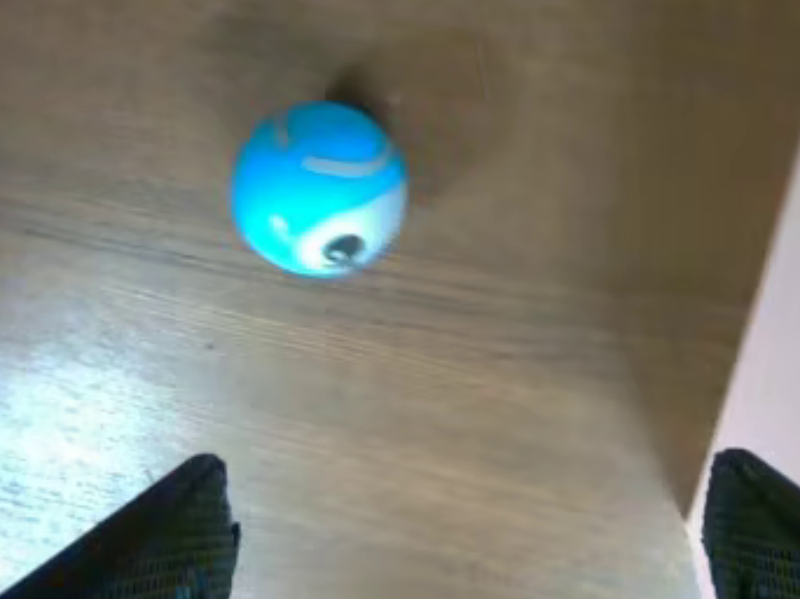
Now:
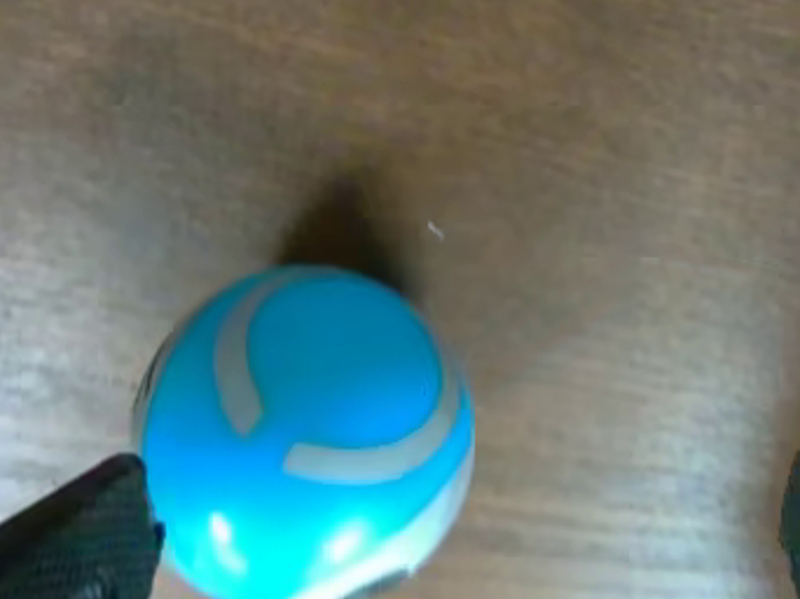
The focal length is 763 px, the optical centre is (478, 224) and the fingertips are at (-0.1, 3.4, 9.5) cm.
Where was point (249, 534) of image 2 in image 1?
[283, 203]
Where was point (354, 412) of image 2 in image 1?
[337, 146]
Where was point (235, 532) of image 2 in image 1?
[276, 203]
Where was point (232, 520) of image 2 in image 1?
[276, 196]
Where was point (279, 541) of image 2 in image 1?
[296, 205]
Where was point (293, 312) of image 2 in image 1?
[311, 107]
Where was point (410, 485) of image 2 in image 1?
[365, 184]
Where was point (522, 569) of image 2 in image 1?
[457, 324]
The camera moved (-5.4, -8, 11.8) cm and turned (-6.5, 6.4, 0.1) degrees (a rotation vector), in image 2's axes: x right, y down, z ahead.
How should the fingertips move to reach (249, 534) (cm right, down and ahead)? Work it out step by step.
Same point in image 1: (283, 203)
Lens distortion: small
Without the rotation = (283, 203) rotated by (6.5, -6.4, -0.1) degrees = (186, 114)
Parallax in y = 114 - 534 = -420 px
Pixels from centre = 114 - 224 = -110 px
Depth = (focal length * move down - pixels from centre * move ahead) / parallax = (763 * (-8) - (-110) * 11.8) / (-420) = (-6104 - (-1298)) / (-420) = -4806 / (-420) = 11.4 cm
Right of the camera = (x - centre x) * depth / focal length = (249 - 478) * 11.4 / 763 = -3.4 cm
Down from the camera = (y - centre y) * depth / focal length = (534 - 224) * 11.4 / 763 = 4.6 cm
From the fingertips = (right, down, depth) - fingertips = (-3.4, 4.6, 11.4) - (-0.1, 3.4, 9.5) = (-3.3, 1.2, 1.9) cm
Is that point where the fingertips would close? no
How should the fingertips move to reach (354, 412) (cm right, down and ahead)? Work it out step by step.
Same point in image 1: (337, 146)
Lens distortion: small
Without the rotation = (337, 146) rotated by (6.5, -6.4, -0.1) degrees = (243, 54)
Parallax in y = 54 - 412 = -358 px
Pixels from centre = 54 - 224 = -170 px
Depth = (focal length * move down - pixels from centre * move ahead) / parallax = (763 * (-8) - (-170) * 11.8) / (-358) = (-6104 - (-2006)) / (-358) = -4098 / (-358) = 11.4 cm
Right of the camera = (x - centre x) * depth / focal length = (354 - 478) * 11.4 / 763 = -1.9 cm
Down from the camera = (y - centre y) * depth / focal length = (412 - 224) * 11.4 / 763 = 2.8 cm
From the fingertips = (right, down, depth) - fingertips = (-1.9, 2.8, 11.4) - (-0.1, 3.4, 9.5) = (-1.8, -0.6, 1.9) cm
Is that point where the fingertips would close? no
